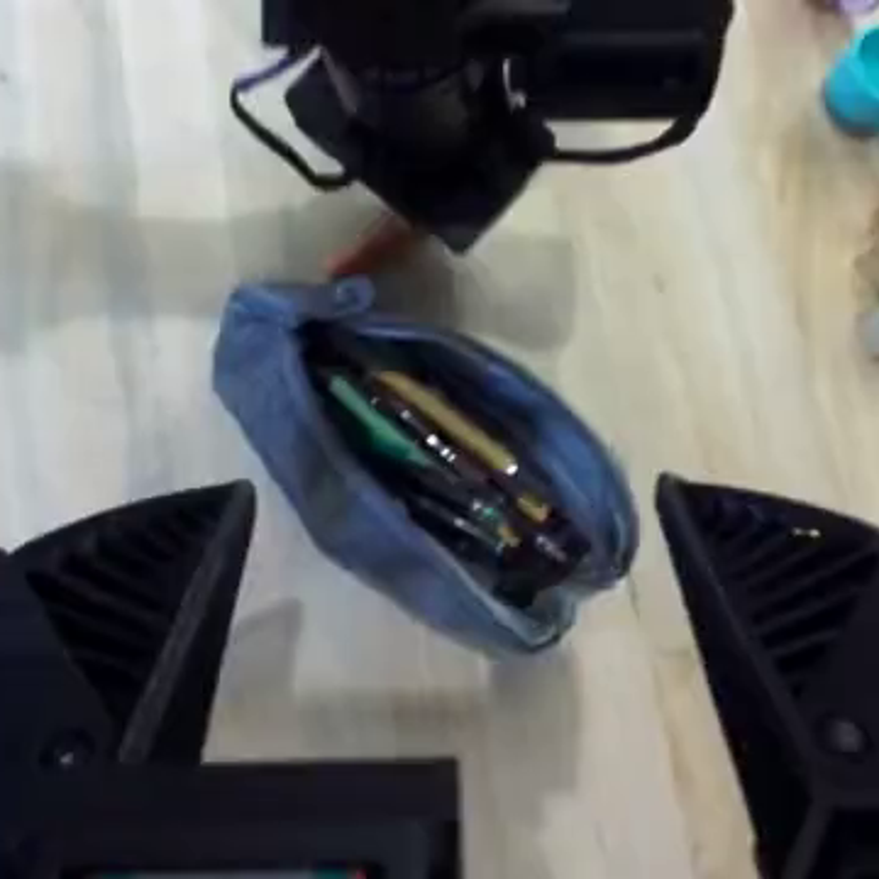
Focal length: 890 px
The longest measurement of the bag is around 22.5 cm.
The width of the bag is 11.8 cm.
